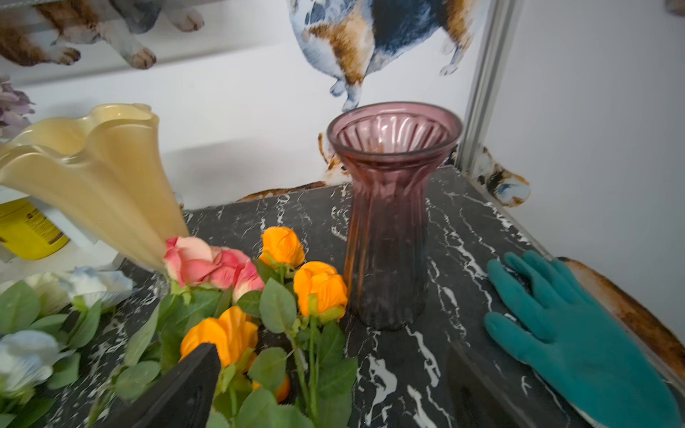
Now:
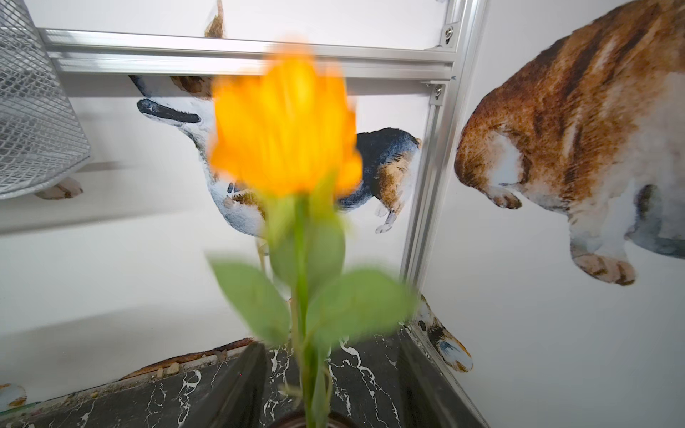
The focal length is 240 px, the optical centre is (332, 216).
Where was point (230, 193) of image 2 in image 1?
[307, 24]
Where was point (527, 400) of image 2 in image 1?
[583, 198]
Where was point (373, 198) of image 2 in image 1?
[439, 30]
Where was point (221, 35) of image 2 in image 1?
out of view
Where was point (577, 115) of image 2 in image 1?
out of view
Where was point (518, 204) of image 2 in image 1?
out of view
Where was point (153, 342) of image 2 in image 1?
[255, 173]
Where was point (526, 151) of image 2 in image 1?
out of view
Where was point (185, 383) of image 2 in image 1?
[279, 200]
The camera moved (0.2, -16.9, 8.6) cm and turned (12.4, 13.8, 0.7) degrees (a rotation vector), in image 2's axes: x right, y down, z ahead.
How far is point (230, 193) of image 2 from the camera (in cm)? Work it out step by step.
Same point in image 1: (307, 24)
Lens distortion: small, but non-square pixels can throw off triangulation
Depth by eye ≈ 33.4 cm
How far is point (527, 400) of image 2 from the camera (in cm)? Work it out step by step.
Same point in image 1: (583, 198)
Lens distortion: small, but non-square pixels can throw off triangulation
Depth by eye ≈ 30.9 cm
